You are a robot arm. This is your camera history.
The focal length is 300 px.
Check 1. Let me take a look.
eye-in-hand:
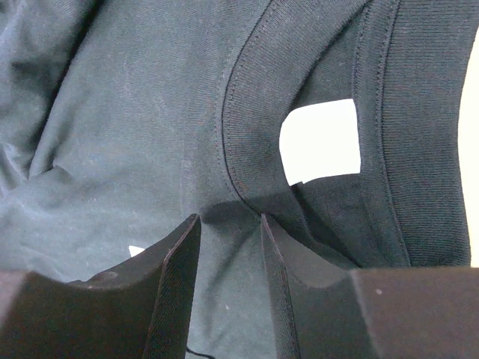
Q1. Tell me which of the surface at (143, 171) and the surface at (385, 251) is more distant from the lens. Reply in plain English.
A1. Checking the surface at (143, 171) against the surface at (385, 251), the farther from the camera turns out to be the surface at (143, 171).

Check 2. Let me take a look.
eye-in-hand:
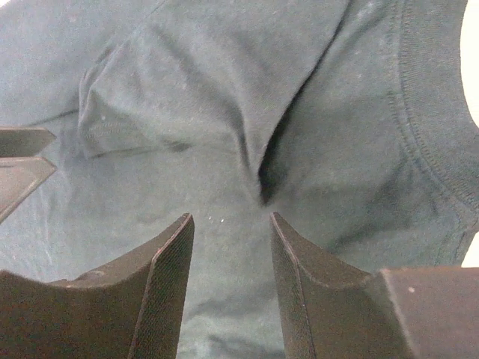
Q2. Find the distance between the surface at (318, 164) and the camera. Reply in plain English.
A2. The camera depth at the surface at (318, 164) is 7.2 inches.

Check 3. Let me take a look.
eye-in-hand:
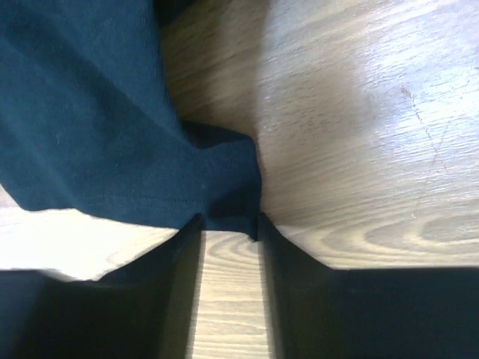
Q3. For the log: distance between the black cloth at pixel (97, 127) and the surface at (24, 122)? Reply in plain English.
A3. The real-world distance between the black cloth at pixel (97, 127) and the surface at (24, 122) is approximately 1.6 inches.

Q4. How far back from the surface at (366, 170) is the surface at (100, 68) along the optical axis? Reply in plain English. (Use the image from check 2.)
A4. Seen from the camera, the surface at (100, 68) lies further off than the surface at (366, 170) by about 2.8 inches.

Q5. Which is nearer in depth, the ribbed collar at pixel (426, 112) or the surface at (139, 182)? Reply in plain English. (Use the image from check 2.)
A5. Of the ribbed collar at pixel (426, 112) and the surface at (139, 182), the one in front from the camera's view is the ribbed collar at pixel (426, 112).

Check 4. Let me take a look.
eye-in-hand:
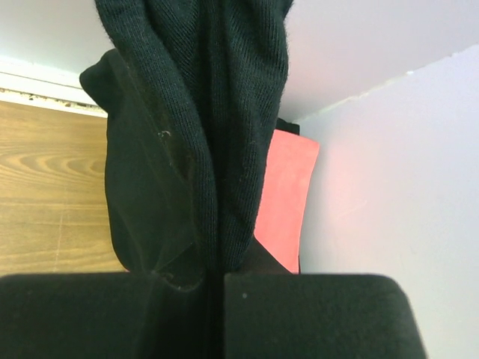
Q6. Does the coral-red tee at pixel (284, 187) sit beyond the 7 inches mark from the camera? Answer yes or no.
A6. Yes.

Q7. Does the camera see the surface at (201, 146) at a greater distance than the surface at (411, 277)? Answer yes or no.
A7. No.

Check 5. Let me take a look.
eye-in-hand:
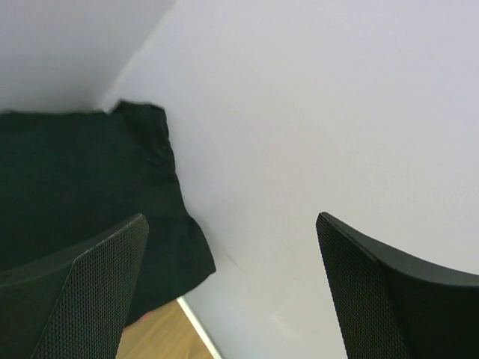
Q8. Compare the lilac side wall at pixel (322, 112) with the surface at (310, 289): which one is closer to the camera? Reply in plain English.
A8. Looking at the lilac side wall at pixel (322, 112) and the surface at (310, 289), the camera sits closer to the lilac side wall at pixel (322, 112).

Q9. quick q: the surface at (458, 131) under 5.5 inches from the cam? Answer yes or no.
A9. No.

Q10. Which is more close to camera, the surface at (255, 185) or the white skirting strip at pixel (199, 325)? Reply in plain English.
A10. For the surface at (255, 185) versus the white skirting strip at pixel (199, 325), closer to the camera is the surface at (255, 185).

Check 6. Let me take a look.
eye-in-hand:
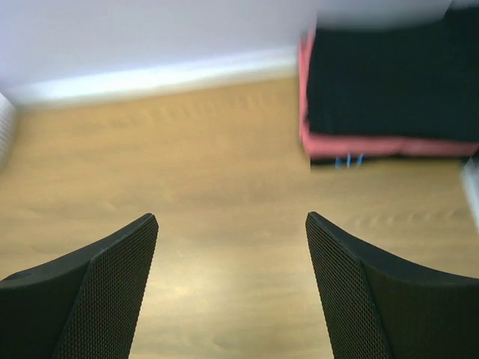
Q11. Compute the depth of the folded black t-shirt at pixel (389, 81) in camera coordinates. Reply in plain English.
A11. The folded black t-shirt at pixel (389, 81) is at a depth of 16.9 inches.

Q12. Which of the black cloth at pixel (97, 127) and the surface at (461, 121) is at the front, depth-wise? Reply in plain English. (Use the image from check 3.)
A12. Comparing the black cloth at pixel (97, 127) and the surface at (461, 121), the smaller distance from the camera belongs to the surface at (461, 121).

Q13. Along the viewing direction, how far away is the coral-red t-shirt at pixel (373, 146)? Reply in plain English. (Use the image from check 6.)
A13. Looking through the camera, the coral-red t-shirt at pixel (373, 146) is about 16.6 inches away.

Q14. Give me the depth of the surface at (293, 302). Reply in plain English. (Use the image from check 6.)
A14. Looking through the camera, the surface at (293, 302) is about 15.7 inches away.

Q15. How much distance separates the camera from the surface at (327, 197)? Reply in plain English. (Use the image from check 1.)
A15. In camera coordinates, the surface at (327, 197) has a depth of 5.0 inches.

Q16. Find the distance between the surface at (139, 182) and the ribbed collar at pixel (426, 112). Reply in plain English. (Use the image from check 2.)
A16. From the surface at (139, 182) to the ribbed collar at pixel (426, 112) it is 8.6 inches.

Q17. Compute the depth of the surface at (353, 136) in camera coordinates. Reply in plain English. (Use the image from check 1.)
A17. The distance between the lens and the surface at (353, 136) is 4.5 inches.

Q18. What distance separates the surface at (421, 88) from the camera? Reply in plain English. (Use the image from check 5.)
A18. The photo places the surface at (421, 88) at a depth of 8.9 inches.

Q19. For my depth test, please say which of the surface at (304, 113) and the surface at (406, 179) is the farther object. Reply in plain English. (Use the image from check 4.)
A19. As for the surface at (304, 113) and the surface at (406, 179), the farther away is the surface at (304, 113).

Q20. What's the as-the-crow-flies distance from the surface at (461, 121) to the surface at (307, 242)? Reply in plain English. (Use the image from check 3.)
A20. The distance from the surface at (461, 121) to the surface at (307, 242) is 3.3 inches.

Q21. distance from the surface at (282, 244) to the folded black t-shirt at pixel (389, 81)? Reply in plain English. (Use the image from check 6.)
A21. Straight-line distance, the surface at (282, 244) to the folded black t-shirt at pixel (389, 81): 11.2 inches.

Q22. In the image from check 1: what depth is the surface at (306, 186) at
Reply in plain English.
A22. From where the picture was taken, the surface at (306, 186) is about 5.1 inches away.

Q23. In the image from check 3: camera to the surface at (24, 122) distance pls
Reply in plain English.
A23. The camera sees the surface at (24, 122) at a depth of 5.5 inches.

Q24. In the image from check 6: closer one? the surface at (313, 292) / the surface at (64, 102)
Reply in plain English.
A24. Of the surface at (313, 292) and the surface at (64, 102), the shallower in depth is the surface at (313, 292).

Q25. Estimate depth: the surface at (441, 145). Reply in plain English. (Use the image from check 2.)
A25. The surface at (441, 145) has a depth from the camera of 6.0 inches.

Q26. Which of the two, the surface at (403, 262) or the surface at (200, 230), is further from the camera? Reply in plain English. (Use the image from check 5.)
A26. Of the surface at (403, 262) and the surface at (200, 230), the camera is farther from the surface at (200, 230).

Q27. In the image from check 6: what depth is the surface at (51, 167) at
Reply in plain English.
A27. The estimated depth of the surface at (51, 167) from the camera is 21.7 inches.

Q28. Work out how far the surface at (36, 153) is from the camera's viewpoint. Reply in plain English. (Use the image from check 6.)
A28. The photo places the surface at (36, 153) at a depth of 22.4 inches.

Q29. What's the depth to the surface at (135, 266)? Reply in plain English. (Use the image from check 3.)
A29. The surface at (135, 266) is at a depth of 3.3 inches.

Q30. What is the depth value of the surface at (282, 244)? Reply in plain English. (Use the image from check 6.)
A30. The distance between the lens and the surface at (282, 244) is 16.9 inches.

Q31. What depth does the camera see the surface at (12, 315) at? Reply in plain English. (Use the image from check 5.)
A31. From the lens, the surface at (12, 315) is about 2.5 inches away.

